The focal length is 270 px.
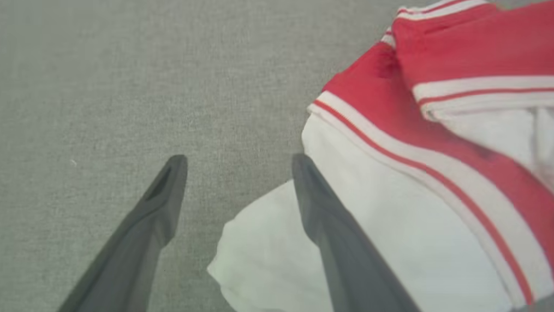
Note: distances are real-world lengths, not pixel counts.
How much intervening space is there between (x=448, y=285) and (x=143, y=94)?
8.27 inches

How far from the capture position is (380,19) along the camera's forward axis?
0.222 metres

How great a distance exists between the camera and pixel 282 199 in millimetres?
147

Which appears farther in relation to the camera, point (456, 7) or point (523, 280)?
point (456, 7)

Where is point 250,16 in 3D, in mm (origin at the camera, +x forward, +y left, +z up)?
(221, 22, 120)

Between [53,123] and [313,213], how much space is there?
201 mm

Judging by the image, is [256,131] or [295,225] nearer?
[295,225]

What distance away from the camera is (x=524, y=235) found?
12.0 cm

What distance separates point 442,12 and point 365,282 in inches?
7.62

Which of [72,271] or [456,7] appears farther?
[456,7]

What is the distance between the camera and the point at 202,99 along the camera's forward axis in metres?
0.184

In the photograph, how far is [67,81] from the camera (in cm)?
19.2

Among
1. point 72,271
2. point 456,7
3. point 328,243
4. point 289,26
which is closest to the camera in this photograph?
point 328,243

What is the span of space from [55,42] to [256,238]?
0.817ft

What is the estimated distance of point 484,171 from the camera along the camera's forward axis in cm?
13.0

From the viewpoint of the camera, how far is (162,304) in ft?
0.450

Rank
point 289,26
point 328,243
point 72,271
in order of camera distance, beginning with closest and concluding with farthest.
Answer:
point 328,243 < point 72,271 < point 289,26

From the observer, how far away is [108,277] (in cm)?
6.0

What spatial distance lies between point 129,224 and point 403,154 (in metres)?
0.135

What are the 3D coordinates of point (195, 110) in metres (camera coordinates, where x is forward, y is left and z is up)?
(0.180, 0.057, 0.032)

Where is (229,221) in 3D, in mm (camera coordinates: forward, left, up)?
(152, 27, -37)

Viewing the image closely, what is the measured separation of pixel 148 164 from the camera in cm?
16.4

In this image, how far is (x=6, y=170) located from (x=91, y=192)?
0.072 meters
